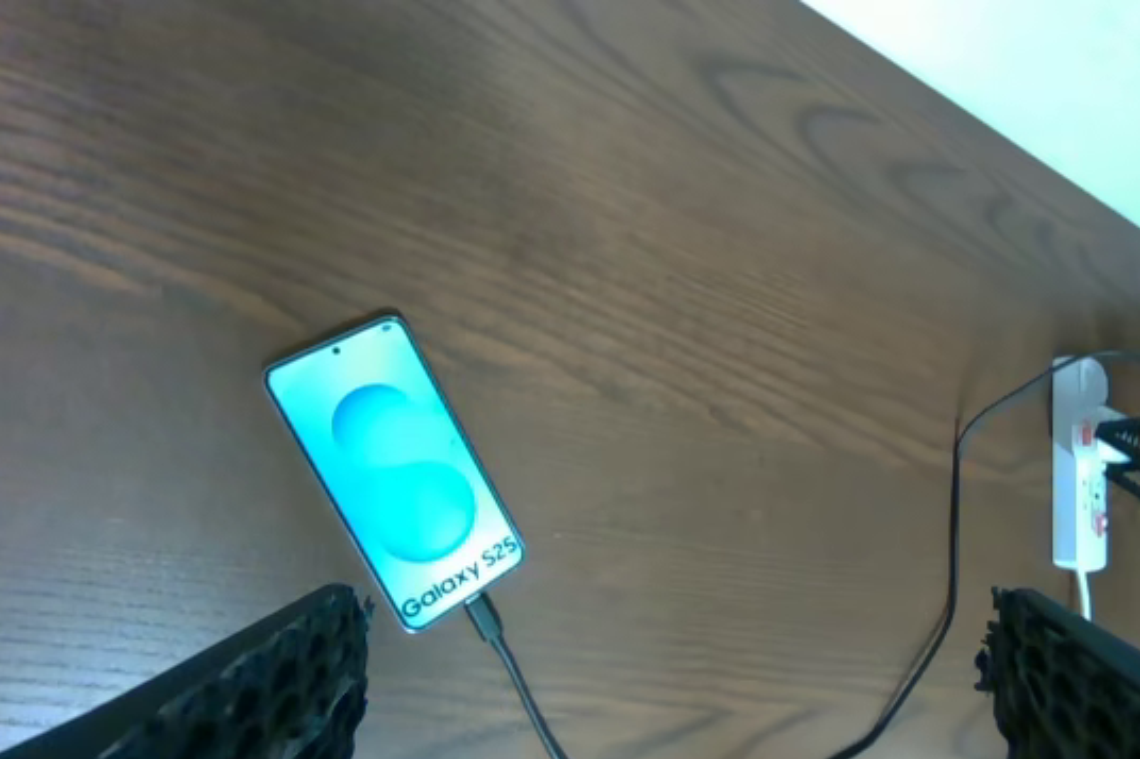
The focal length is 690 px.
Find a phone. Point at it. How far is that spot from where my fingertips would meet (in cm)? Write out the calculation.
Where the fingertips would meet: pixel (669, 628), depth ≈ 9.5 cm
Phone: pixel (356, 394), depth ≈ 33.2 cm
Ahead = object depth - fingertip depth = 33.2 - 9.5 = 23.7 cm
Right of the fingertips ≈ -15.3 cm
Down from the fingertips ≈ -2.9 cm
Total distance = sqrt(ahead^2 + right^2 + down^2) = sqrt(23.7^2 + (-15.3)^2 + (-2.9)^2) = 28.4 cm
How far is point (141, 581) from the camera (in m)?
0.288
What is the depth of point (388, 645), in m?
0.336
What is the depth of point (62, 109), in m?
0.290
